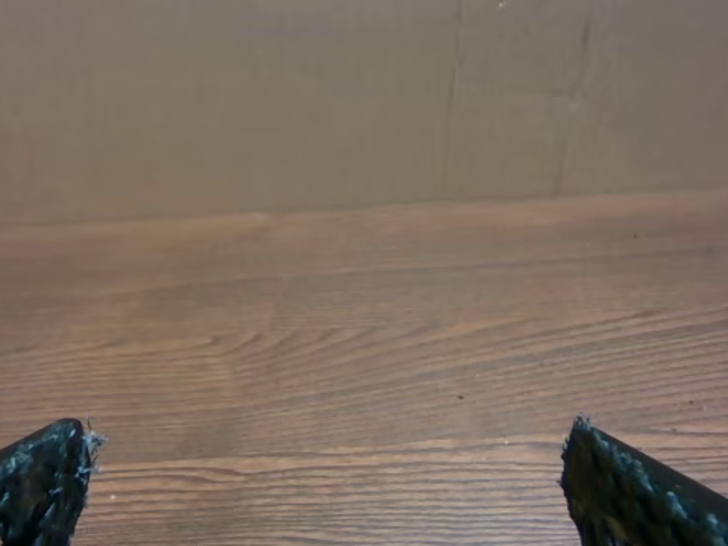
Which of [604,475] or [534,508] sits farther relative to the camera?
[534,508]

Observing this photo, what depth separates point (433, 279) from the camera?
0.471m

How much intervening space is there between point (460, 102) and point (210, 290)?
1.168 ft

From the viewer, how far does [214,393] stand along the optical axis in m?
0.341

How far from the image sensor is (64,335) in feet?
1.302

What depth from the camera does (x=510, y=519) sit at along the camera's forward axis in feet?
0.859

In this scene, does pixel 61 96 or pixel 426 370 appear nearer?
pixel 426 370

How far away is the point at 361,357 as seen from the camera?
375 mm

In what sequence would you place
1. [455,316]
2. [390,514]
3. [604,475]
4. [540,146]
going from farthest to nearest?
[540,146] → [455,316] → [390,514] → [604,475]

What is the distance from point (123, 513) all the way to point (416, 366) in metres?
0.209

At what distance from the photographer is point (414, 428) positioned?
1.033ft

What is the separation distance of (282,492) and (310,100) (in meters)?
0.431

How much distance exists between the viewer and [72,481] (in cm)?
8.6

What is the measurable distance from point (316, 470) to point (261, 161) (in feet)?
1.322

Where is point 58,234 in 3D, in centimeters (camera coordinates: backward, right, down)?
(-57.1, -37.0, -4.7)

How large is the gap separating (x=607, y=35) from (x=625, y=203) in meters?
0.194

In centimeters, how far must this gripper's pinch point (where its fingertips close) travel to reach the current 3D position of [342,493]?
20.0

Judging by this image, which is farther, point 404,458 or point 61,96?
point 61,96

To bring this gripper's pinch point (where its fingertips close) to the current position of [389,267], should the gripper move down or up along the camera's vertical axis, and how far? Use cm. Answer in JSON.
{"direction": "up", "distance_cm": 3.9}

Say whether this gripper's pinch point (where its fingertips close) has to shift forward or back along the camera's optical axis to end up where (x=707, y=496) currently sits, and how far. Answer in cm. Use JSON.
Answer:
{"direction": "back", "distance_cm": 2.6}

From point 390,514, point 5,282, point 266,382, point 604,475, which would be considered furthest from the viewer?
point 5,282

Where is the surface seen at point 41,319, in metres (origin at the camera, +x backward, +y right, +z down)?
(-0.419, -0.288, 0.041)

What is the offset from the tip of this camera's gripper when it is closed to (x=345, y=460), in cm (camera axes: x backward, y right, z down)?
(-19.9, -0.4, 7.8)

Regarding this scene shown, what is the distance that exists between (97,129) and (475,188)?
460 millimetres

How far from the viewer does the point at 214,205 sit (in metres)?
0.608

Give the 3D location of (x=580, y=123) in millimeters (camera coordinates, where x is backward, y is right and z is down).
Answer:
(-605, 258, -179)

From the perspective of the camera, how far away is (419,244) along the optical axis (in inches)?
20.87
